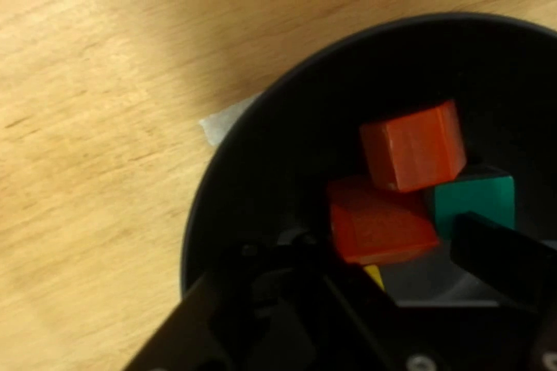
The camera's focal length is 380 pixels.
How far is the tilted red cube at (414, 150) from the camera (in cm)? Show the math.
True span ≈ 2.7 cm
Endpoints: (405, 115), (425, 187)
Apparent span = √((425 - 405)² + (187 - 115)²) = 75 px
Distance from the camera = focal length · true span / apparent span = 380 · 2.7 / 75 = 13.7 cm
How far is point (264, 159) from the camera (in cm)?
15.1
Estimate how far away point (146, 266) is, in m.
0.185
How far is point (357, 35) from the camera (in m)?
0.105
